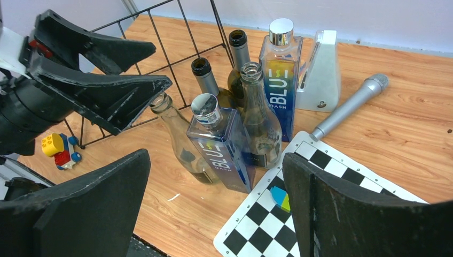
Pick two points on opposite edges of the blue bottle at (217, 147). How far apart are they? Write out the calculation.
Real size: about 7.6 cm
Opposite edges: (204, 158), (243, 128)
Apparent size = sqrt((243 - 204)^2 + (158 - 128)^2) = 49 px
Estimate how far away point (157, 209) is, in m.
0.55
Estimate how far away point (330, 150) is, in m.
0.53
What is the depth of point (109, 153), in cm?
65.4
